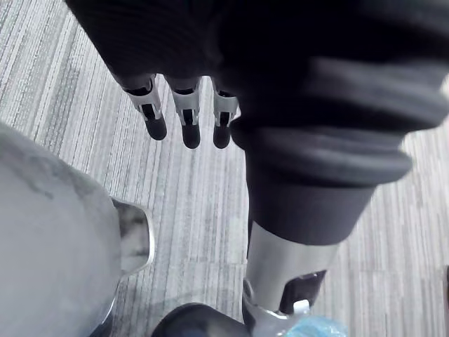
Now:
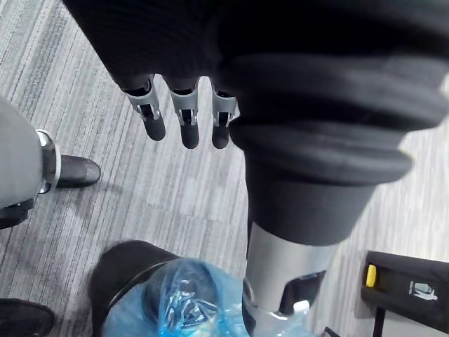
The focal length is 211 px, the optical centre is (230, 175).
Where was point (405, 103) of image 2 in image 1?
on the gripper
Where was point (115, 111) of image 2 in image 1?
[141, 159]
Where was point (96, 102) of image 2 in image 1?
[120, 152]
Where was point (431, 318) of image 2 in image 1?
out of view
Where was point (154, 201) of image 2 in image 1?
[196, 254]
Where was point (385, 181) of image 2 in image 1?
on the gripper
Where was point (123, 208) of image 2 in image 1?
[163, 270]
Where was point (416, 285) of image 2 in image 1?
out of view
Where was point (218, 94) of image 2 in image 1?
on the gripper
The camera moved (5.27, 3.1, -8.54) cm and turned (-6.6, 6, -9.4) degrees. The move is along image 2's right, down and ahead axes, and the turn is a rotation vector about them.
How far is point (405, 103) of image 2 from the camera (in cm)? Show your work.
In image 1: it moves with the camera, so can't triangulate
Estimated depth ≈ 4.6 cm
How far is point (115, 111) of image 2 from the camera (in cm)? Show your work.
In image 1: (141, 159)
Lens distortion: small
Corrected for the turn = (141, 159) rotated by (6.6, -6, 9.4) degrees = (118, 115)
Disparity in y = 115 - 111 = 4 px, too small to triangulate
Estimated depth ≈ 48.7 cm
